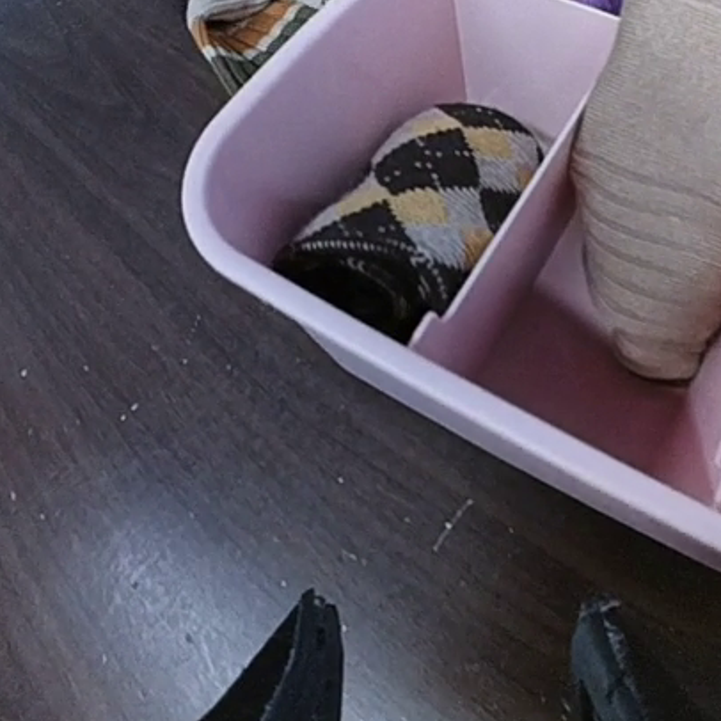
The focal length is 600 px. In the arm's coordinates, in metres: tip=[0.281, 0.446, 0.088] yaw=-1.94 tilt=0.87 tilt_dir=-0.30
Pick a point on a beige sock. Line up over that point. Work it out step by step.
Beige sock: pixel (698, 118)
Going straight down, the gripper lands at: (476, 605)
Gap right in the picture ≈ 0.057 m
Gap up in the picture ≈ 0.099 m
Picture right, in the arm's axes = (cos(yaw), sin(yaw)) = (cos(-1.94), sin(-1.94)) = (-0.361, -0.933)
Picture up, in the arm's axes = (-sin(yaw), cos(yaw)) = (0.933, -0.361)
Move = gap right · picture right + gap up · picture up = 0.057 · (-0.361, -0.933) + 0.099 · (0.933, -0.361) = (0.072, -0.089) m
New position = tip + move = (0.281, 0.446) + (0.072, -0.089) = (0.353, 0.357) m
Distance to move = √(0.072² + (-0.089)²) = 0.114 m
Already lined up (within 0.02 m)? 0.114 ≥ 0.02, so no
